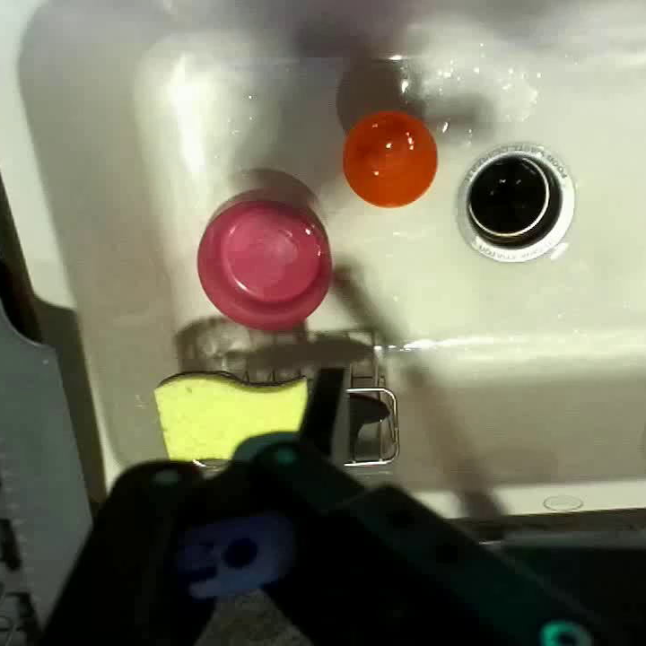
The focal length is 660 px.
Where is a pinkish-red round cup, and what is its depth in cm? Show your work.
Position in the image: (265, 263)
Opposite edges: (198, 249), (333, 278)
Size in the image = √((333 − 198)² + (278 − 249)²) = 138 px
Real size ≈ 12.3 cm
Distance from the camera = focal length × real size ÷ size in the image = 660 × 12.3 ÷ 138 = 58.8 cm
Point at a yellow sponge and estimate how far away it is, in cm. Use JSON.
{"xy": [227, 418], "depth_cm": 50.5}
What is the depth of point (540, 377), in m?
0.66
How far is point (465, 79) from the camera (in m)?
0.59
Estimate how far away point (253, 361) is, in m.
0.67
